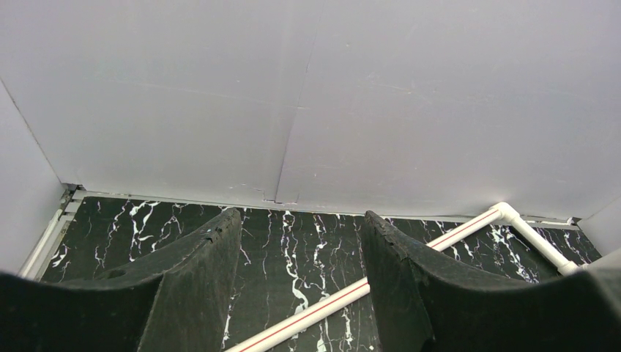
Q: depth of the thin pipe at (321, 308)
A. 97.8 centimeters
B. 48.6 centimeters
A: B
Q: What's the camera's distance to the surface at (472, 193)?
A. 32.6 centimeters
B. 67.6 centimeters
A: B
Q: From the viewpoint of this shot, is the surface at (346, 204) under 100 centimeters away?
A. Yes
B. No
A: A
Q: Which sits in front relative to the camera, the surface at (286, 133) or the surface at (226, 275)?
A. the surface at (226, 275)
B. the surface at (286, 133)
A: A
Q: The surface at (26, 267) — depth?
A. 91.4 centimeters
B. 325.4 centimeters
C. 48.4 centimeters
D. 172.4 centimeters
A: C
